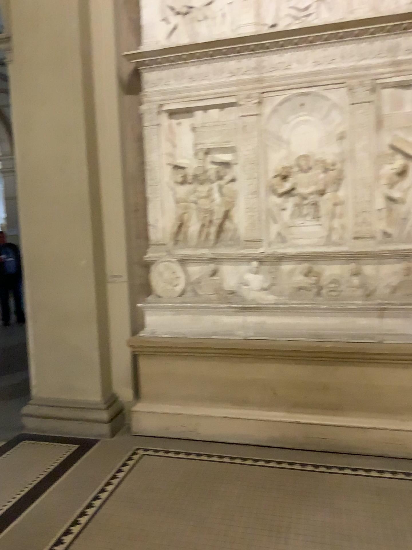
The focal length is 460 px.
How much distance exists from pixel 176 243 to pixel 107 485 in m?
1.76

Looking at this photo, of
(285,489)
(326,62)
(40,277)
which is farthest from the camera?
(40,277)

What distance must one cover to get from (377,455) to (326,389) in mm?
530

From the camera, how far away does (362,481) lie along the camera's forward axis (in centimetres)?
281

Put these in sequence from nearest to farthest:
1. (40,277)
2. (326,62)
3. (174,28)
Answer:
(326,62) < (174,28) < (40,277)

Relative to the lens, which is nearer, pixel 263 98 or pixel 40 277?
pixel 263 98

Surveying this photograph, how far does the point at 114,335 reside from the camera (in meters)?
3.73

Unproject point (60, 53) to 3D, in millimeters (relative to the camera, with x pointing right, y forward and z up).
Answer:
(-1105, 3445, 1652)

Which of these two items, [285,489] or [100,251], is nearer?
[285,489]

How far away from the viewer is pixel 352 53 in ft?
10.2

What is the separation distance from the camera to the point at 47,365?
12.3ft

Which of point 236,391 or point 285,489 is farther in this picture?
point 236,391

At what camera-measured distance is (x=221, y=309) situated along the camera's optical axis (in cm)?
342

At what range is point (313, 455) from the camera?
10.2ft

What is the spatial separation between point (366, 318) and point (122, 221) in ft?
6.59

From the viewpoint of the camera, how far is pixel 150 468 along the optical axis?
119 inches

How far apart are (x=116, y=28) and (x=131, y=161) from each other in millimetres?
1034

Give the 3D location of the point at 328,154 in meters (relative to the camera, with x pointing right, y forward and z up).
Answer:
(0.86, 3.23, 0.84)

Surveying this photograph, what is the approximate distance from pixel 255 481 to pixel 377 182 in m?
2.12

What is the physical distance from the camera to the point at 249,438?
3.32 m

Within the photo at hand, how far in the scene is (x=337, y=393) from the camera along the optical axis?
126 inches

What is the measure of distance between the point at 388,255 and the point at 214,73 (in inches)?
71.2

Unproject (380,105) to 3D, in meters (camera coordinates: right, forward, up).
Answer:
(1.17, 3.10, 1.14)
